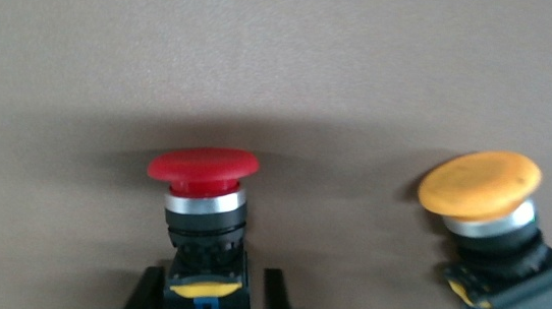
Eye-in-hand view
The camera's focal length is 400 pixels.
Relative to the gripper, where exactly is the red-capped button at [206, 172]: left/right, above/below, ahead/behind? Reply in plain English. Should be 0.1 cm to the left, 5.5 cm up and 2.6 cm back.
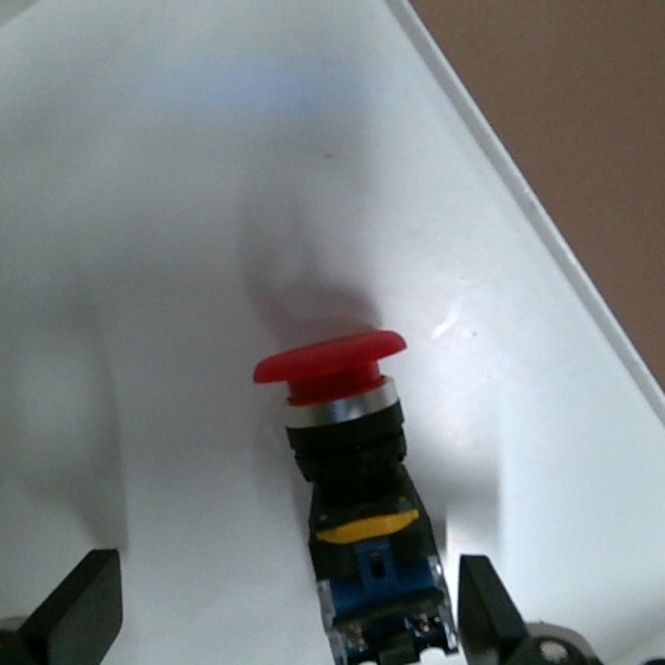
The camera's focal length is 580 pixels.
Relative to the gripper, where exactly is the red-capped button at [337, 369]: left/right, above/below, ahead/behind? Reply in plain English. Should be 1.2 cm to the right, 5.9 cm up and 1.5 cm back.
